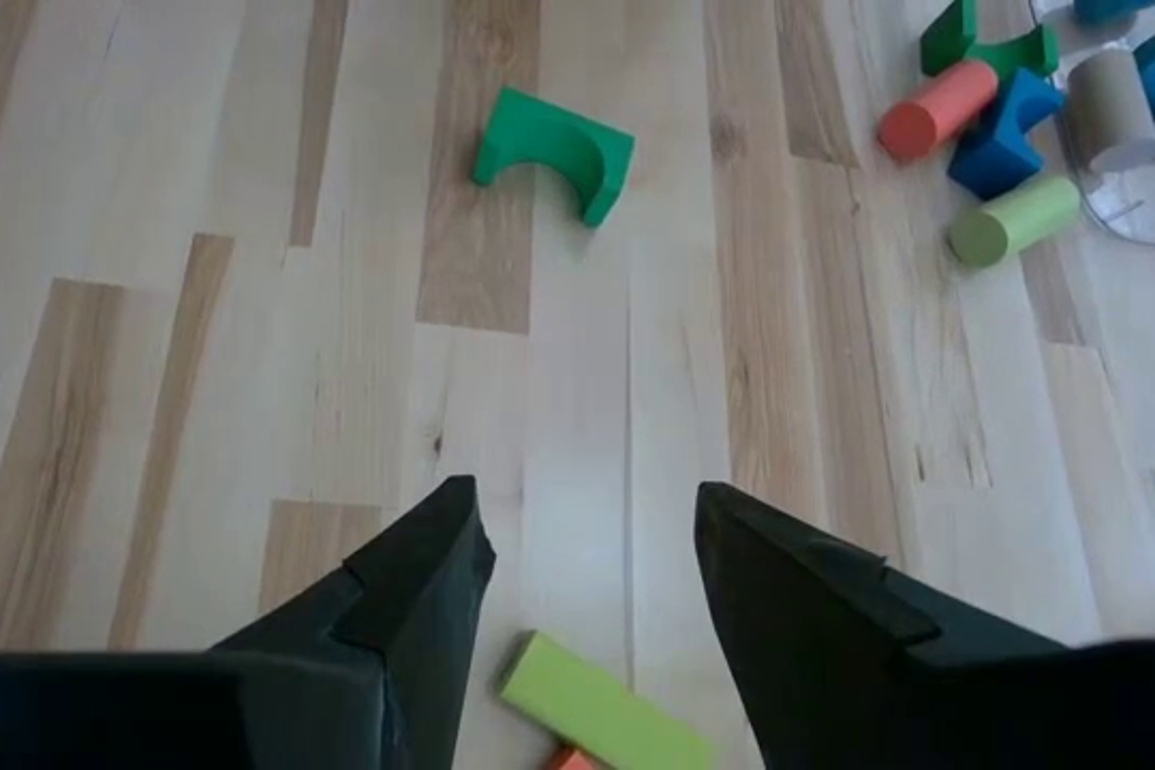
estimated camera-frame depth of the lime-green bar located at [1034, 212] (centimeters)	33.4
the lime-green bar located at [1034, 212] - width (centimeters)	2.7
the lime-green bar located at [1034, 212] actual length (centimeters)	6.8
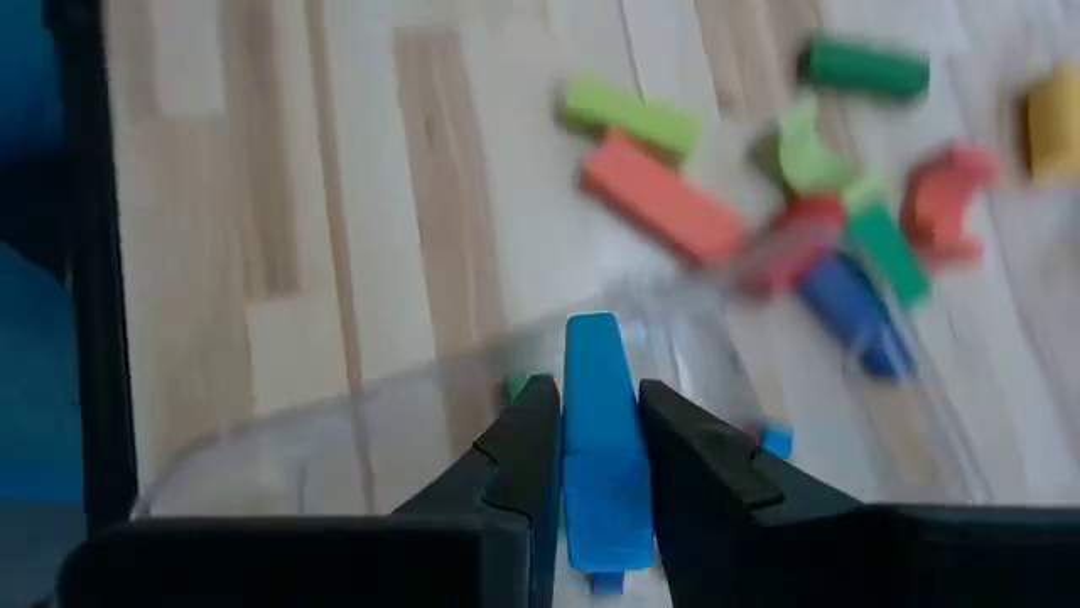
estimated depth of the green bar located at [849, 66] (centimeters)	31.2
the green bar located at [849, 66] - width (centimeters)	2.7
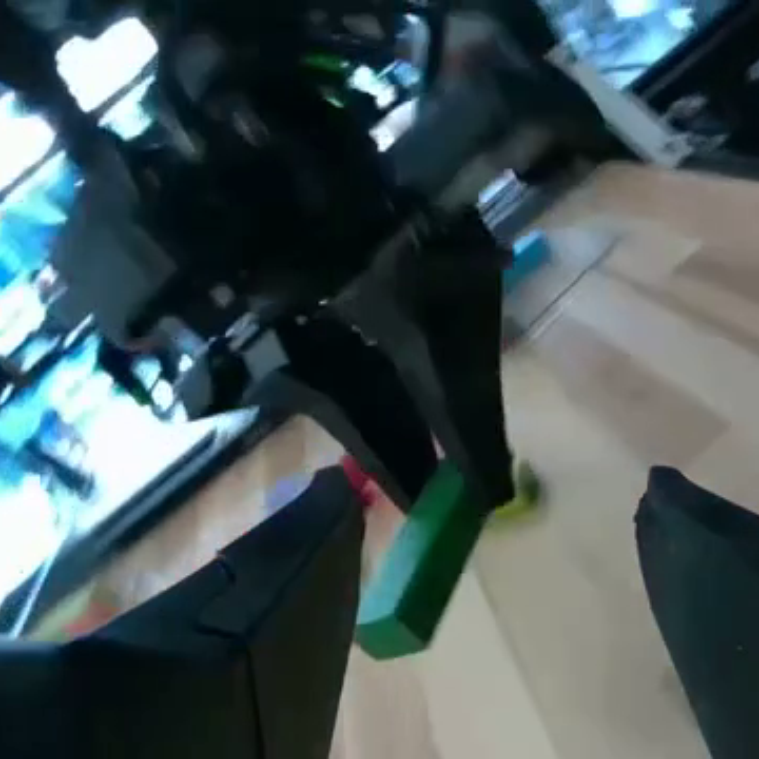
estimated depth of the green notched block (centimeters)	18.5
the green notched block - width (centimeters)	2.3
